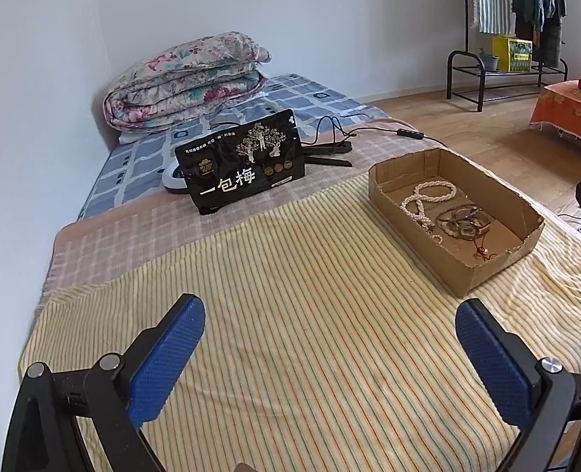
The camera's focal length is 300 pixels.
How far off is the spot at pixel <427, 106> from whoever took this picture? Tell me briefly.
Answer: Its depth is about 174 cm.
How far off is the spot at pixel <530, 172> from whoever took this picture? Tell me briefly.
Answer: Its depth is about 101 cm.
How far off is the spot at pixel <238, 144> from whoever took this picture? Tell me briefly.
Answer: Its depth is about 54 cm.
How far off is the spot at pixel <447, 13> from whoever took this picture? Tell me briefly.
Answer: Its depth is about 158 cm.
